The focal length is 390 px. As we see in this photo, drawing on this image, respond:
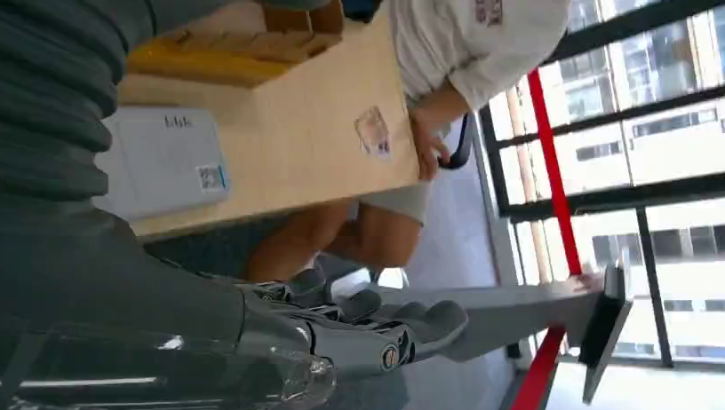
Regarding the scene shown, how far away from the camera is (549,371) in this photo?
3.196ft

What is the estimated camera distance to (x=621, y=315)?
3.003 feet

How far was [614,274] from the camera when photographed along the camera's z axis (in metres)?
1.10

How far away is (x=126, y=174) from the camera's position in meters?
0.28

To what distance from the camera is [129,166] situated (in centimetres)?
28.3
